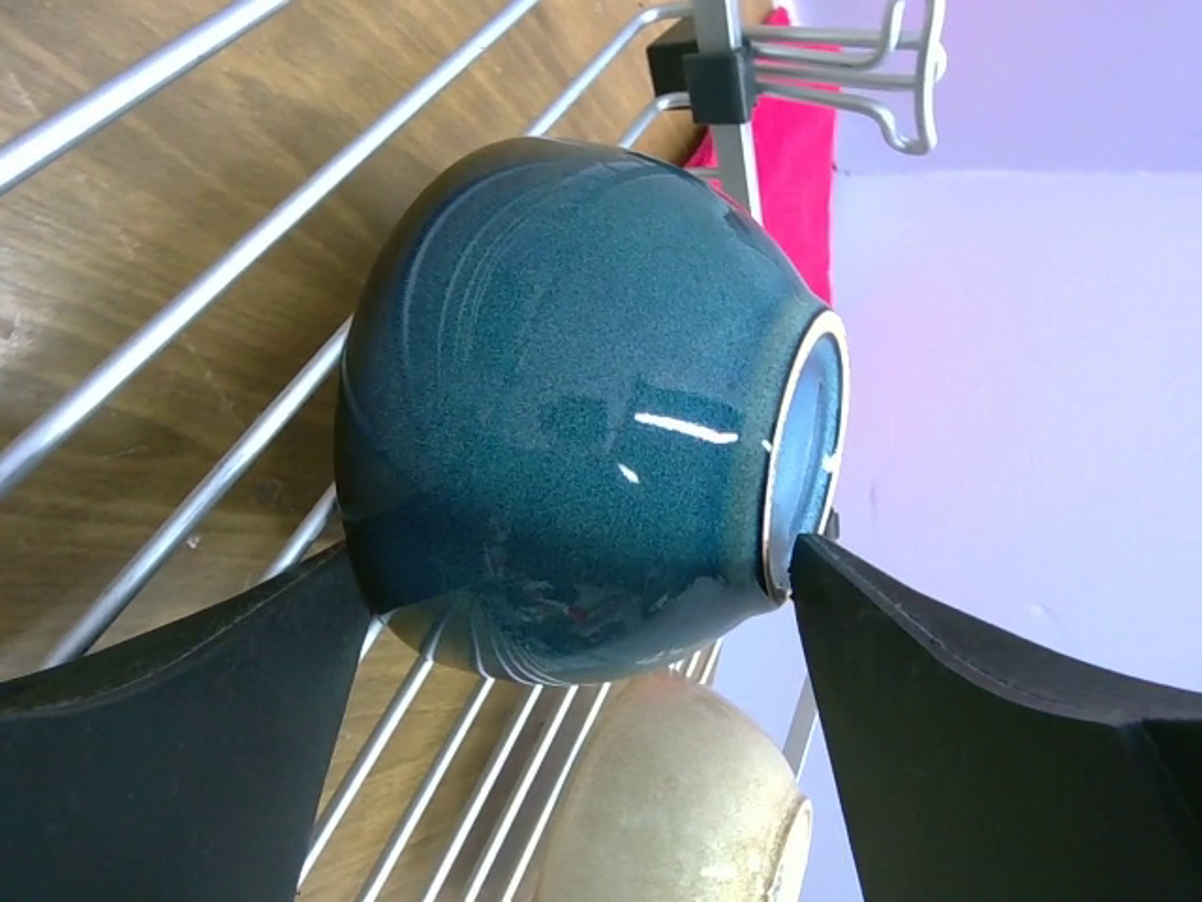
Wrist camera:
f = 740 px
Prompt: Is the beige bowl at (682, 808) a place that the dark teal glazed ceramic bowl at (594, 399) reaches by moving closer to the camera or farther from the camera?
Response: farther

Prompt: The gripper's maximum opening is 0.04 m. Is the dark teal glazed ceramic bowl at (594, 399) narrow enough to go between the fingers? Yes or no?
Response: no

Prompt: Which way, up or down in the image, would the beige bowl at (682, 808) have to slide to end up at the dark teal glazed ceramic bowl at (594, 399)?
Response: up

